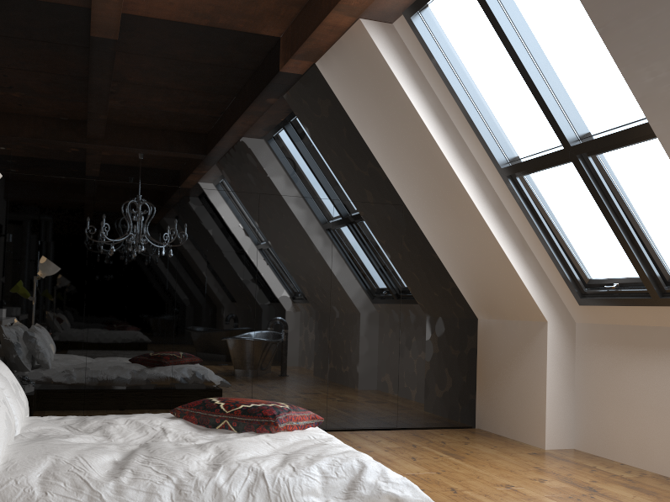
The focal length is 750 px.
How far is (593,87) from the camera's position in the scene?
4.38 m

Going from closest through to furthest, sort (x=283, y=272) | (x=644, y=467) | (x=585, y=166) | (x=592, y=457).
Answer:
1. (x=585, y=166)
2. (x=644, y=467)
3. (x=592, y=457)
4. (x=283, y=272)

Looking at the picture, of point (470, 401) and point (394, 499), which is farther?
point (470, 401)

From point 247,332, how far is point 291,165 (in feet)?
4.84

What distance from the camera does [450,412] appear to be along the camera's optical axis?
266 inches

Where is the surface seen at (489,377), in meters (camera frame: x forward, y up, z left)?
(6.65, -1.13, -1.38)

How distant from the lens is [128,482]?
284cm

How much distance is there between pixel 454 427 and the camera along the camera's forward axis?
6.76 m

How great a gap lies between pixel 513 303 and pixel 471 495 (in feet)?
7.38

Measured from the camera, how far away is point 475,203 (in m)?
5.73

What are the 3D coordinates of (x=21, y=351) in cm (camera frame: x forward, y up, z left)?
(564, -76, 238)

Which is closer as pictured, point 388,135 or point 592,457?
point 592,457

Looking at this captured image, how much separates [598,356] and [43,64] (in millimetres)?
4827

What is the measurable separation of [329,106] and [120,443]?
384 centimetres

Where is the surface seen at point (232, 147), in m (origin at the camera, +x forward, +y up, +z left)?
(6.27, 0.86, 0.85)

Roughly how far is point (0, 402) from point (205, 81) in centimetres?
379

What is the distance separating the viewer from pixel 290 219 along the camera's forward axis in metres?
6.39

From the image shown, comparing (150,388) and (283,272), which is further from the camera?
(283,272)

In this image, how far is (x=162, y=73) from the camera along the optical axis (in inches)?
241

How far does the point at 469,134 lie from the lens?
562cm

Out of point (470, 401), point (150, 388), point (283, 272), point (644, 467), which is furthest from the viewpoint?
point (470, 401)

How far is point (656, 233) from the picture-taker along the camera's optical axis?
4.70 meters

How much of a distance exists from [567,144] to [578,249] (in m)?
1.04
